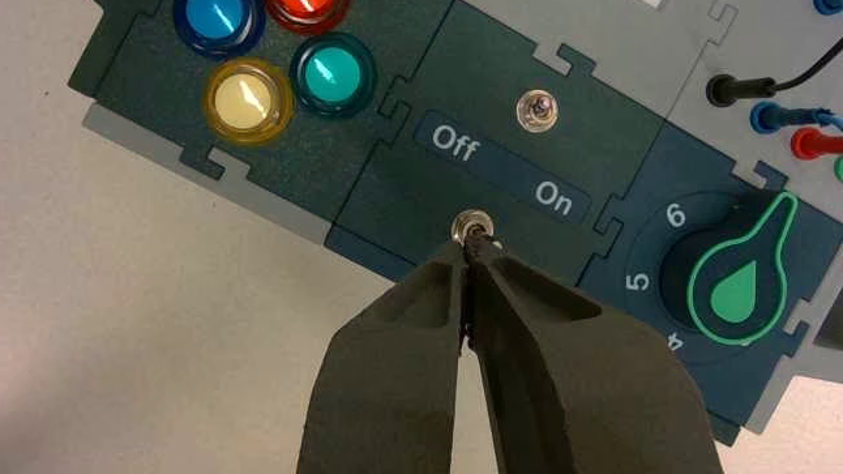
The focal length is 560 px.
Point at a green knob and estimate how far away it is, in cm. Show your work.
Location: (740, 282)
Opposite edges: (717, 340), (733, 209)
Size in pixels = sqrt((733 - 717)^2 + (340 - 209)^2) = 132 px
Real size ≈ 5.2 cm
Distance = focal length * real size / size in pixels = 560 * 5.2 / 132 = 22.1 cm
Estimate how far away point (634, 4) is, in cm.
22.0
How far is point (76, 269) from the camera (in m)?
0.21
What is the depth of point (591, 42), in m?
0.22
